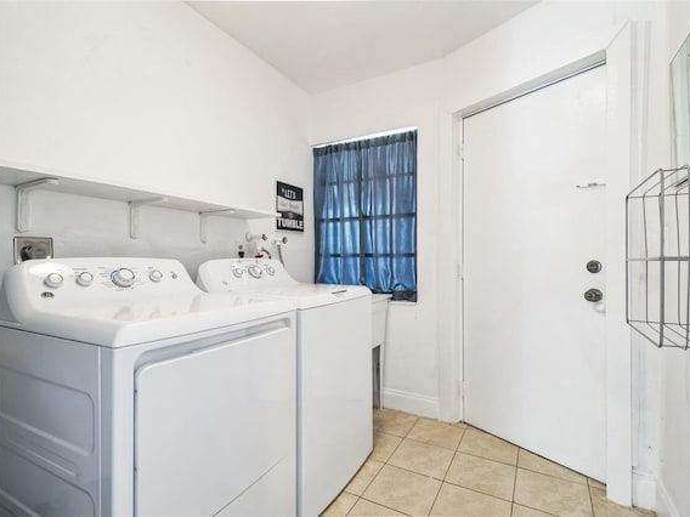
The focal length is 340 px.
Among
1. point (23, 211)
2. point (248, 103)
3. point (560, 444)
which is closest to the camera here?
point (23, 211)

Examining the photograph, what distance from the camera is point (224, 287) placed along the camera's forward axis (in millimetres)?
1668

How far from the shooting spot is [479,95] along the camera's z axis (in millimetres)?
2113

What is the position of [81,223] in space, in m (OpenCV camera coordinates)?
(-1.12, -0.15, 1.40)

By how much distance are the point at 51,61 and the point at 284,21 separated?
1213mm

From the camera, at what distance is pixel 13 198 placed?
3.97 feet

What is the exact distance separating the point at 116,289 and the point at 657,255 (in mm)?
2227

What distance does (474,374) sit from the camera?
2.25m

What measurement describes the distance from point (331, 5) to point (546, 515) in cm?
270

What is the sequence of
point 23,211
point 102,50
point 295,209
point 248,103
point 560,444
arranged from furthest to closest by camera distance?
point 295,209, point 248,103, point 560,444, point 102,50, point 23,211

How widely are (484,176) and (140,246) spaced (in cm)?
204

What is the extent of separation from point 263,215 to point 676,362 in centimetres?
203

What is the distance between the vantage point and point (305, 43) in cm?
217

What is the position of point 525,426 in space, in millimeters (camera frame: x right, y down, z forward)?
(1046, 980, 1987)

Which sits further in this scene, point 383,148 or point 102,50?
point 383,148

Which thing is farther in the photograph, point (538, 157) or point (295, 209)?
point (295, 209)

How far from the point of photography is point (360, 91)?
2672mm

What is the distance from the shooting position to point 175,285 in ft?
4.78

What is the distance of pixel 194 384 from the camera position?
923 millimetres

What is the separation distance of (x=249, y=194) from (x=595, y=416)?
2313 millimetres

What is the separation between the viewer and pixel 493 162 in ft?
7.06

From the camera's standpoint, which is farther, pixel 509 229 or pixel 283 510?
pixel 509 229

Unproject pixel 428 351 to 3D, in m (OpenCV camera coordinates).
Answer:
(0.59, 0.66, 2.41)
